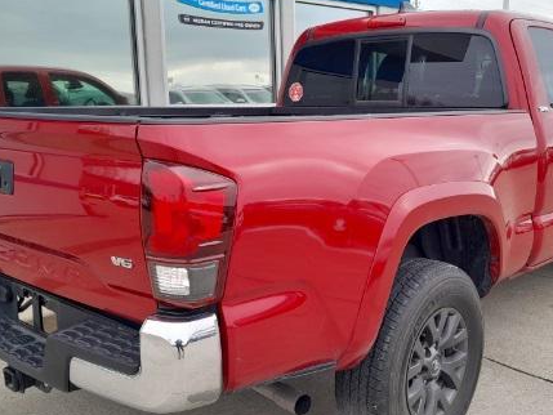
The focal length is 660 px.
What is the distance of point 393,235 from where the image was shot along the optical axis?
2335mm

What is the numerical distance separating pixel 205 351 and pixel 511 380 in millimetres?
2231

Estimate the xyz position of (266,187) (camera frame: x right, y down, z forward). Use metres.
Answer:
(-0.03, -0.06, 1.97)

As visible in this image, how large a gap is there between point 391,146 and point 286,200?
0.60 meters

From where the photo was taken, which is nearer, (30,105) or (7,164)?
(7,164)

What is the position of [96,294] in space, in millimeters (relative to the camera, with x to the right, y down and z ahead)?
(-582, 282, 2158)

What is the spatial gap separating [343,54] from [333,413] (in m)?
2.14

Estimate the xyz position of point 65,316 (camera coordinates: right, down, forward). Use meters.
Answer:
(-0.73, 0.38, 2.31)

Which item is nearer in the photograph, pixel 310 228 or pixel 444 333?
pixel 310 228

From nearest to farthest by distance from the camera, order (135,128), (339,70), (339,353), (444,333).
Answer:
(135,128) < (339,353) < (444,333) < (339,70)

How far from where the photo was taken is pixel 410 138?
254 cm

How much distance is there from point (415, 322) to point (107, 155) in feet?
4.30

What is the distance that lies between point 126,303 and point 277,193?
576mm

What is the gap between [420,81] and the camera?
369cm

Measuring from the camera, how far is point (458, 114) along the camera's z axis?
289 centimetres

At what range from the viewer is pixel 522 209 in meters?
3.24

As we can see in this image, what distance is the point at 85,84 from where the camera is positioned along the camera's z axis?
255 inches

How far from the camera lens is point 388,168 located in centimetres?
236

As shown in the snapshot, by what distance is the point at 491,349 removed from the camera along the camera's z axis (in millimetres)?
3910

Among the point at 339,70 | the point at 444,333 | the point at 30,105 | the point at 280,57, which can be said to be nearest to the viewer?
the point at 444,333

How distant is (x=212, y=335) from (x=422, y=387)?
3.89ft

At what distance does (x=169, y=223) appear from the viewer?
1.82 meters
